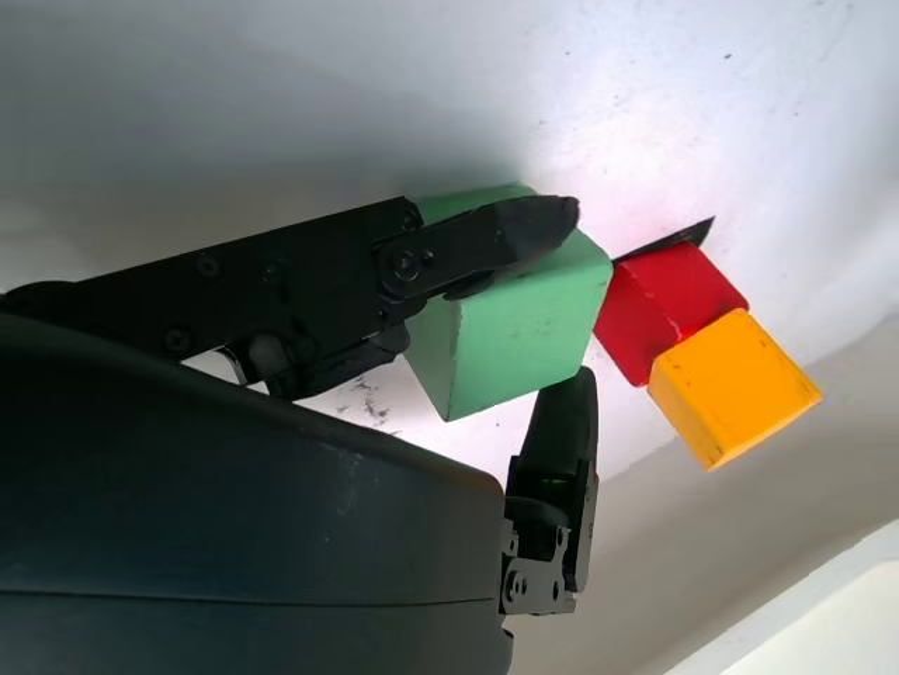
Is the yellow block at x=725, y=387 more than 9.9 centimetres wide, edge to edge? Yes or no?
No.
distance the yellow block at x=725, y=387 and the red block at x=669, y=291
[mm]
48 millimetres.
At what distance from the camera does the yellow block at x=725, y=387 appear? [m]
0.217 metres.
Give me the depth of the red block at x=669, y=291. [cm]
24.0 centimetres.
